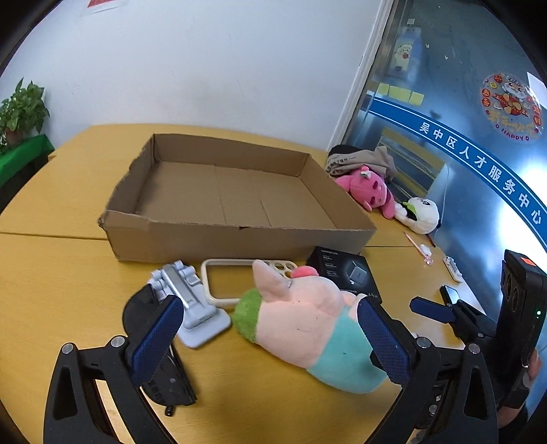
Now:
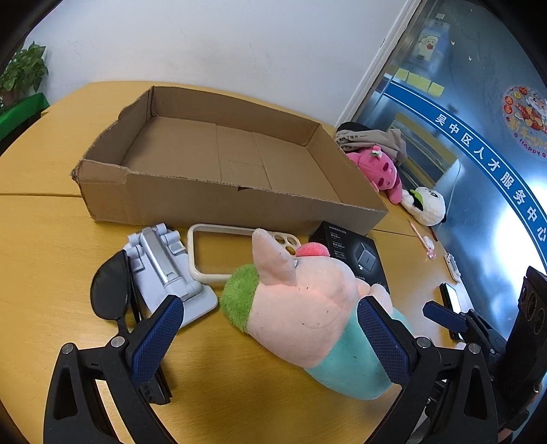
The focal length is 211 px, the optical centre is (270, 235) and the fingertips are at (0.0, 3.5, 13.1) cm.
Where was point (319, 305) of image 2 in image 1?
[310, 313]
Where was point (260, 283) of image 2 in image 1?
[262, 301]
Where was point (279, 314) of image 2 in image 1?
[279, 323]
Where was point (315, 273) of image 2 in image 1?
[305, 289]
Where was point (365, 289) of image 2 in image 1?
[351, 298]
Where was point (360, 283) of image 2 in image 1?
[345, 294]
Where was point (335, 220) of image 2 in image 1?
[327, 243]
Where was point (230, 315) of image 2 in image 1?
[241, 329]
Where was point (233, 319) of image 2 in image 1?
[244, 332]
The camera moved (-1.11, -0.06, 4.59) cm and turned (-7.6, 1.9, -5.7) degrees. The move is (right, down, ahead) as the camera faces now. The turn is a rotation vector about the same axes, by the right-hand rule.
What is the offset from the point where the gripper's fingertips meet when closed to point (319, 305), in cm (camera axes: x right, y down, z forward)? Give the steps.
In image 1: (310, 313)
Lens distortion: small
Without the rotation = (310, 313) rotated by (7.6, -1.9, 5.7) degrees = (295, 285)
Parallax in x = 295 − 319 = -24 px
Pixels from centre = 295 − 270 = 25 px
Depth = (focal length × move right − pixels from centre × move ahead) / parallax = (211 × (-1.11) − 25 × 4.59) / (-24) = (-234.21 − 114.75) / (-24) = -348.96 / (-24) = 14.5 cm
Right of the camera ≈ 3.6 cm
Down from the camera ≈ 5.1 cm
From the fingertips = (right, down, depth) − fingertips = (3.6, 5.1, 14.5) − (0.0, 3.5, 13.1) = (3.6, 1.6, 1.4) cm
Between the fingers? no
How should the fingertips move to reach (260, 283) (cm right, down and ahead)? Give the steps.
In image 1: (262, 301)
Lens distortion: too large to triangulate
Depth ≈ 15.8 cm
Right of the camera = (x − centre x) × depth / focal length = (260 − 270) × 15.8 / 211 = -0.7 cm
Down from the camera = (y − centre y) × depth / focal length = (283 − 235) × 15.8 / 211 = 3.6 cm
From the fingertips = (right, down, depth) − fingertips = (-0.7, 3.6, 15.8) − (0.0, 3.5, 13.1) = (-0.7, 0.1, 2.7) cm
Between the fingers? no
